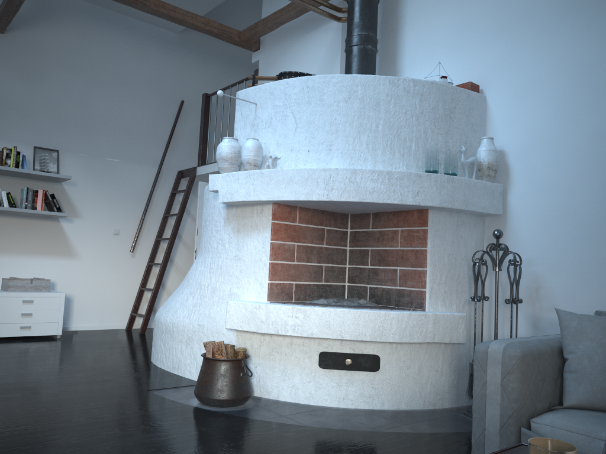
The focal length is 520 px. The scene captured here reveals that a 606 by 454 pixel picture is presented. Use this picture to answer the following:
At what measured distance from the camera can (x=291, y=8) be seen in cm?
531

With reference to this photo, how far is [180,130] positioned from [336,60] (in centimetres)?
326

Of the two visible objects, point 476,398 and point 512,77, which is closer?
point 476,398

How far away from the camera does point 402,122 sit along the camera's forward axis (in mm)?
3716

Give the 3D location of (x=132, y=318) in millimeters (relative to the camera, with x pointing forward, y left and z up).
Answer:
(6978, 2270, -1216)

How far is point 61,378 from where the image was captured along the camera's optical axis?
3.94m

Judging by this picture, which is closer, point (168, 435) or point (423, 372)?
point (168, 435)

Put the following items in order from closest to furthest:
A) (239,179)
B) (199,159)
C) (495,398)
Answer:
(495,398) < (239,179) < (199,159)

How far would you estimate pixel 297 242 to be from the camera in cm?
390

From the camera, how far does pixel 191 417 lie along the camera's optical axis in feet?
10.2

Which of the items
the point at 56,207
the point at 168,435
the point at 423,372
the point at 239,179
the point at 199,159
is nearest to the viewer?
the point at 168,435

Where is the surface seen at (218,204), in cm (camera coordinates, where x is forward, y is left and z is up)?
(426, 69, 18)

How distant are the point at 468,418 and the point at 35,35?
6.39m

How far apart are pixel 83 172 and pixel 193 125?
1784 millimetres

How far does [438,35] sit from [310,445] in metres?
3.44

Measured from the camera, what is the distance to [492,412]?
240 centimetres

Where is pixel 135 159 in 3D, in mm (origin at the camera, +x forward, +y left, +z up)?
(7175, 2294, 926)

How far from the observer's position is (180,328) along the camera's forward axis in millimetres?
4296

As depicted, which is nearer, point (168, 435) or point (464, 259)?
point (168, 435)

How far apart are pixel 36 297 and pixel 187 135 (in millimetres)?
3123

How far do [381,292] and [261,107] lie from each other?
1670mm

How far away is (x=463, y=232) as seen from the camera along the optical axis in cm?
380

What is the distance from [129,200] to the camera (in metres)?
7.10
